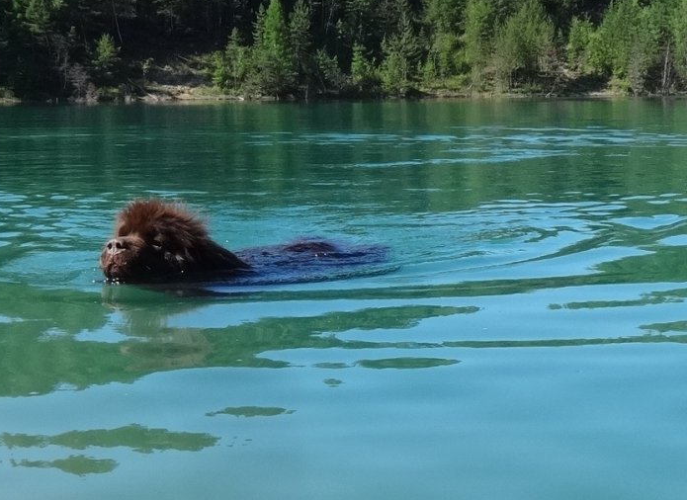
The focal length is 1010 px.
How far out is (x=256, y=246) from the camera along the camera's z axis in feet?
39.2

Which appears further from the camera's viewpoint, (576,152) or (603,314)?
(576,152)

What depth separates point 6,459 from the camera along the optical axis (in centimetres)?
474

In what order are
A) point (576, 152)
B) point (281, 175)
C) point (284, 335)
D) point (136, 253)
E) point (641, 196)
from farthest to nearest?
1. point (576, 152)
2. point (281, 175)
3. point (641, 196)
4. point (136, 253)
5. point (284, 335)

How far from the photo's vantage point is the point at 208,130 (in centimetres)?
3814

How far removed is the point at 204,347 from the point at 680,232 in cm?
711

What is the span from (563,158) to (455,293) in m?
15.5

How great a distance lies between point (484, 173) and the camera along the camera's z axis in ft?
66.7

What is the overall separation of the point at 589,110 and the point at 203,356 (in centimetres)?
5360

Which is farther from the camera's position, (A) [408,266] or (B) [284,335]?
(A) [408,266]

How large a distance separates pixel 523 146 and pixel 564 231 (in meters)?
16.0

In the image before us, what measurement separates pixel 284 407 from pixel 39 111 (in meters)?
58.6

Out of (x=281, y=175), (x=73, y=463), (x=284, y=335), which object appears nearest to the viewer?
(x=73, y=463)

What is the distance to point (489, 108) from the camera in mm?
63278

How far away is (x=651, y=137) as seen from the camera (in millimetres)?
30525

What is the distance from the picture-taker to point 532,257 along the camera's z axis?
10.6 m

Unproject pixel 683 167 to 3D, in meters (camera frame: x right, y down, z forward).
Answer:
(6.80, -1.65, 20.26)

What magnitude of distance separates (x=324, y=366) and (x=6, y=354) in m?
2.19

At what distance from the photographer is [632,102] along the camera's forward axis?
2884 inches

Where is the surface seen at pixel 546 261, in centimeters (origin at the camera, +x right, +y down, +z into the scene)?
(207, 12, 1033)

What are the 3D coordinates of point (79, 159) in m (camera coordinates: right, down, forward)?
(-6.36, -2.18, 24.35)

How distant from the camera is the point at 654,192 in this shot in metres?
16.3

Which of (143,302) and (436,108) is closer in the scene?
(143,302)
